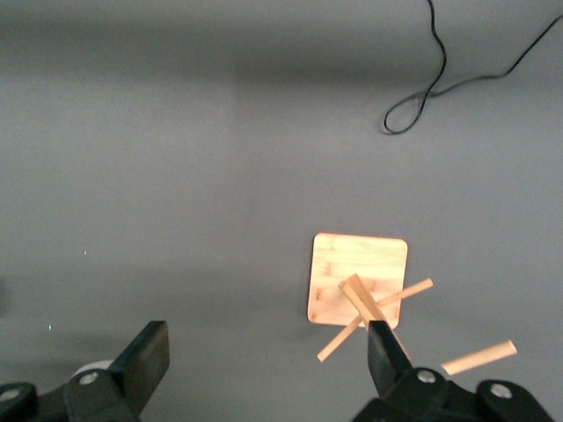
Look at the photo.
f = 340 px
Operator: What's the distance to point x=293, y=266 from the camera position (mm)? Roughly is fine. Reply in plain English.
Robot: Close to 600 mm.
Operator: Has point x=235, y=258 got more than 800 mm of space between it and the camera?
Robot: No
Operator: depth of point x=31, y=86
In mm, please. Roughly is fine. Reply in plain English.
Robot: Approximately 577 mm.
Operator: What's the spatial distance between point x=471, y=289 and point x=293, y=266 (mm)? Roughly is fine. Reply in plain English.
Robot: 318 mm or so.
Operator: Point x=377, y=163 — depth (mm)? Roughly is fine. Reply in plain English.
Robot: Point x=377, y=163 sits about 576 mm away.
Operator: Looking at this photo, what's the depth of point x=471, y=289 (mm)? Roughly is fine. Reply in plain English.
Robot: The depth is 596 mm.
